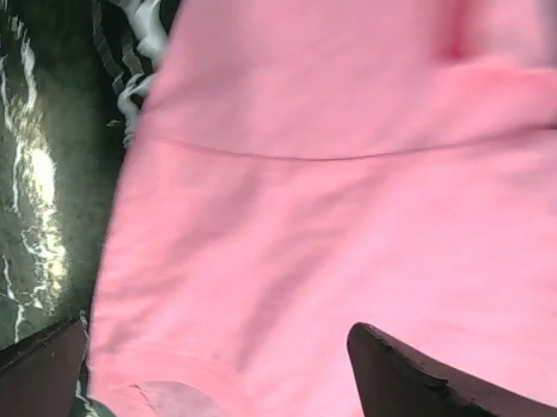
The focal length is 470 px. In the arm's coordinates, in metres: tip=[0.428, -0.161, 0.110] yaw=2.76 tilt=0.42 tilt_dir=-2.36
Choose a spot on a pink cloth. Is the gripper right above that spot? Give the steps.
Pink cloth: at (348, 157)
Where the gripper would land: (184, 224)
Gap right in the picture ≈ 0.081 m
Gap up in the picture ≈ 0.032 m
Picture right, in the arm's axes = (cos(yaw), sin(yaw)) = (cos(2.76), sin(2.76)) = (-0.928, 0.372)
Picture up, in the arm's axes = (-sin(yaw), cos(yaw)) = (-0.372, -0.928)
Move = gap right · picture right + gap up · picture up = 0.081 · (-0.928, 0.372) + 0.032 · (-0.372, -0.928) = (-0.087, 0.000) m
New position = tip + move = (0.428, -0.161) + (-0.087, 0.000) = (0.341, -0.161) m
Distance to move = √((-0.087)² + 0.000²) = 0.087 m
Lined up (within 0.02 m)? 0.087 ≥ 0.02, so no
